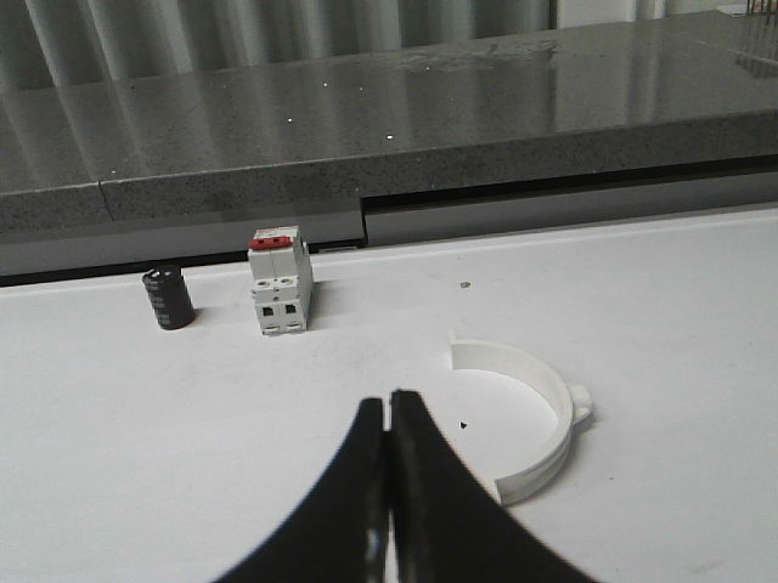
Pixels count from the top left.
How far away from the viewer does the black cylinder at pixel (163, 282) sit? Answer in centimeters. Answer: 47.5 centimeters.
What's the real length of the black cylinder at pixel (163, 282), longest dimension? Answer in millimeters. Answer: 51 millimeters.
